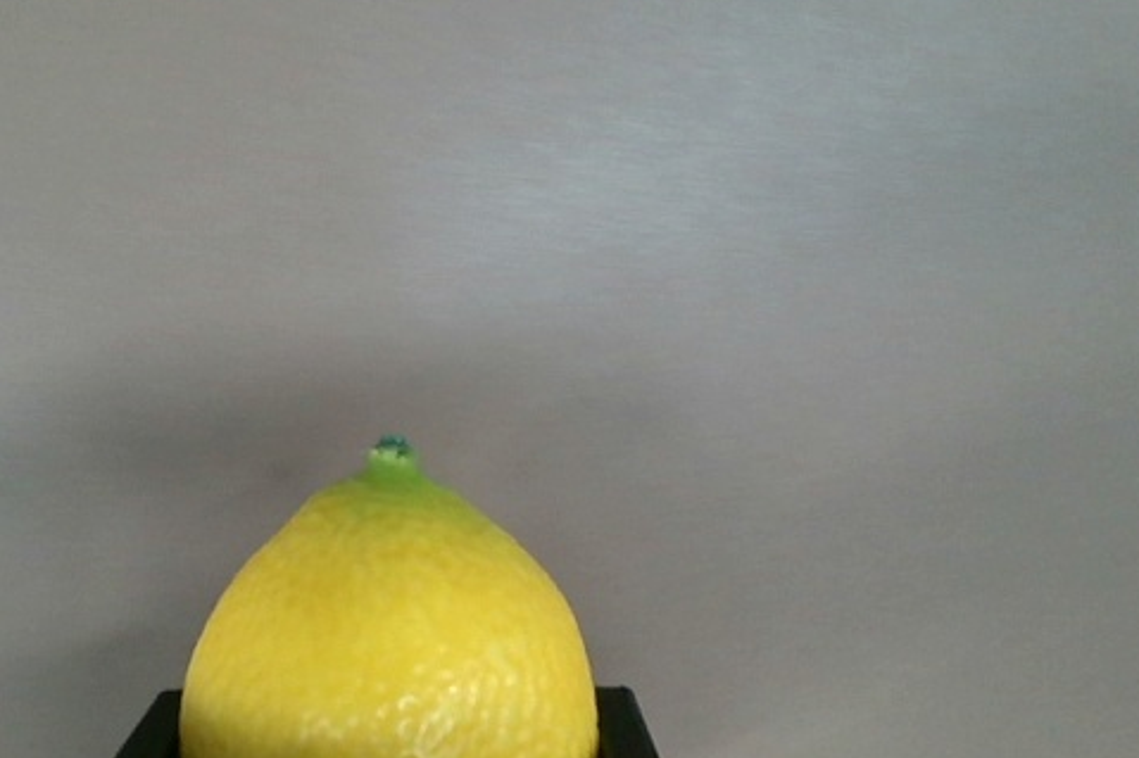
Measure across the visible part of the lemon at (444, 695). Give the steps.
Physical size ≈ 6.0 cm
Endpoints: (184, 695), (593, 695)
Apparent size = 593 − 184 = 409 px
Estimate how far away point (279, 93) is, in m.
0.187
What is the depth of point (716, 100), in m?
0.188
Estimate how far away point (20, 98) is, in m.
0.186
